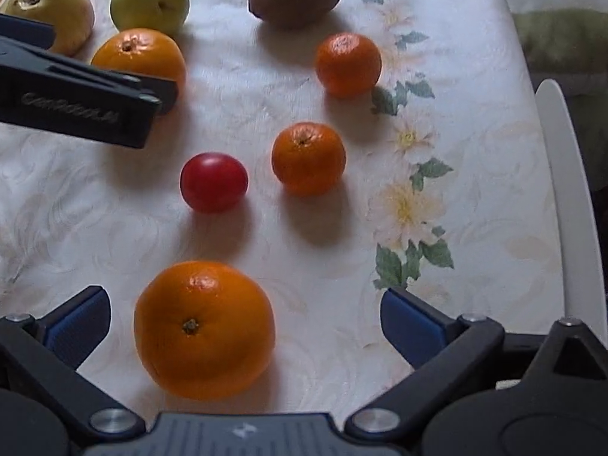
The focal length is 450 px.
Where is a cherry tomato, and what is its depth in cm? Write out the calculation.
Location: (214, 181)
Edges: (180, 183), (248, 183)
Size in pixels = 248 - 180 = 68 px
True size ≈ 3.3 cm
Distance from the camera = focal length * true size / size in pixels = 450 * 3.3 / 68 = 21.8 cm
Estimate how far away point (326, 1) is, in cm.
25.5
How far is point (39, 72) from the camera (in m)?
0.118
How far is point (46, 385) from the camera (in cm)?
6.4
